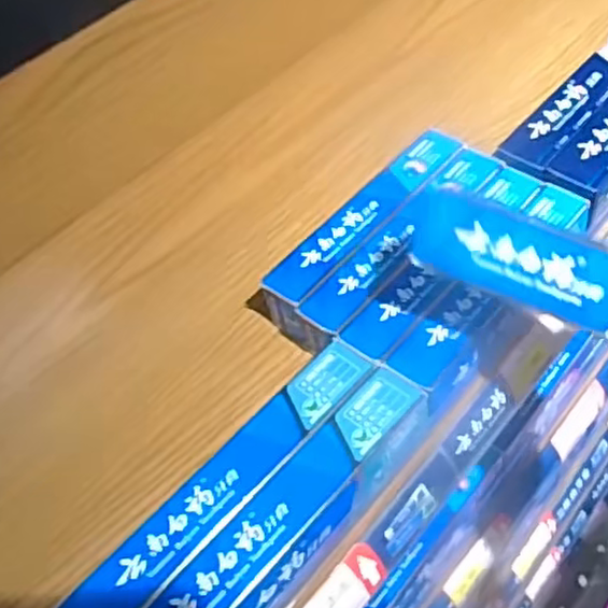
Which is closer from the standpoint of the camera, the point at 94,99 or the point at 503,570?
the point at 94,99

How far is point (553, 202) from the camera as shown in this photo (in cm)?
50.3

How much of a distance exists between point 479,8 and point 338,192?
0.296 m

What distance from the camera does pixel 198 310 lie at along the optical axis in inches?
22.00

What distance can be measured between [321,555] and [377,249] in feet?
0.662

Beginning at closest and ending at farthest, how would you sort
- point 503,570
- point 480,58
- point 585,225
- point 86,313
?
point 585,225 < point 86,313 < point 480,58 < point 503,570

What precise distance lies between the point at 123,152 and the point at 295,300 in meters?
0.242

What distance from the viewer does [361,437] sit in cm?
41.5

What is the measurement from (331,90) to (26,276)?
0.984 ft

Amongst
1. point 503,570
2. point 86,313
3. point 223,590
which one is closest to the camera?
point 223,590

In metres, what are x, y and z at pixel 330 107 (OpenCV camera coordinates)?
(0.027, -0.174, 0.663)

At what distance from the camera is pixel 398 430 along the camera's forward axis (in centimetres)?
42.3

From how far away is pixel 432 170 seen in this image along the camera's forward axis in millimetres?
538

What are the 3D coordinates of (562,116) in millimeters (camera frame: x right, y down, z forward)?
(196, -142, 540)

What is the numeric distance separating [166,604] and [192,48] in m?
0.447

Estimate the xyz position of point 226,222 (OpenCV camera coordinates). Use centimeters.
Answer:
(-5.8, -6.5, 60.7)

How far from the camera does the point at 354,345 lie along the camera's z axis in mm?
455

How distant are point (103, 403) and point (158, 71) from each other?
277 mm

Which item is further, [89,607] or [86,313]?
[86,313]

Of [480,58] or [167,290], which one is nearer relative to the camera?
[167,290]

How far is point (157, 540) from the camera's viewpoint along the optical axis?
401 millimetres

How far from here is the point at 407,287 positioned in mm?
475

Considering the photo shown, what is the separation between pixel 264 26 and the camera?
672 mm
